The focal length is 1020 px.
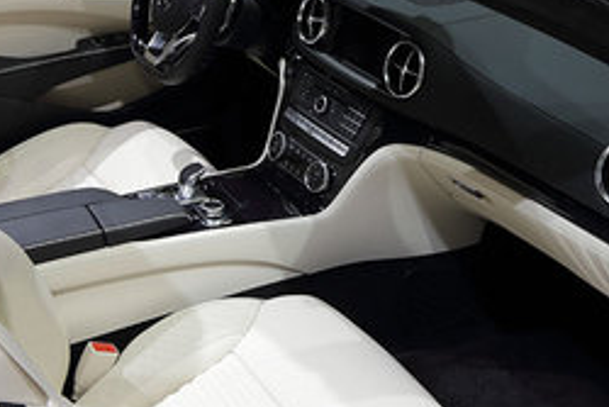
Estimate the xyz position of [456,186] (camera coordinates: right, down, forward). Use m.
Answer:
(0.31, -0.03, 2.09)

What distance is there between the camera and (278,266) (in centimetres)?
225

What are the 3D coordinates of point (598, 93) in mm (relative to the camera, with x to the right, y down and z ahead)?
(505, -189, 1768)

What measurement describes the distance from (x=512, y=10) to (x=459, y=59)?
0.61 m

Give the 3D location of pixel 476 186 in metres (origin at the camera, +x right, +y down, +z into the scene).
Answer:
(0.34, -0.03, 2.00)

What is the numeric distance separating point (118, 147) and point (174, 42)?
29cm

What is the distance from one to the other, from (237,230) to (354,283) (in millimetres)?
338

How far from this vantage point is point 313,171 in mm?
2324

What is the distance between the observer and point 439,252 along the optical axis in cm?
238

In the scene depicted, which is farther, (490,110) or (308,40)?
(308,40)

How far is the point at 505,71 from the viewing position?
6.19ft

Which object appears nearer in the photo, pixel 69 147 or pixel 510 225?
pixel 510 225

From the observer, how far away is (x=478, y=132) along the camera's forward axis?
1905mm

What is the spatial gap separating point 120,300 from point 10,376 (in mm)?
995

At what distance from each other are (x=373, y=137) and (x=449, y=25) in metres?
0.33

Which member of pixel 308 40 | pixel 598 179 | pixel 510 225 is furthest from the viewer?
pixel 308 40

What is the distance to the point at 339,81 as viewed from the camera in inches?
89.4

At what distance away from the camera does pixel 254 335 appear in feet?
5.96

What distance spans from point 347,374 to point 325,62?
0.84 metres

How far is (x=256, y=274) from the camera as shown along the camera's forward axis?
2224 mm

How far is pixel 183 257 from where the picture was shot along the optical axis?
2.11 metres

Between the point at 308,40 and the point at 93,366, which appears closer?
the point at 93,366

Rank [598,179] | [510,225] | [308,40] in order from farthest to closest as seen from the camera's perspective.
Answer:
[308,40], [510,225], [598,179]
